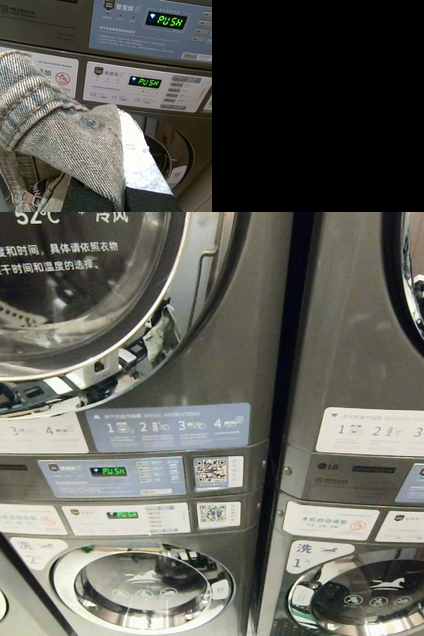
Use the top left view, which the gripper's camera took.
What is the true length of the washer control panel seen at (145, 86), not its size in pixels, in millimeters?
282 mm
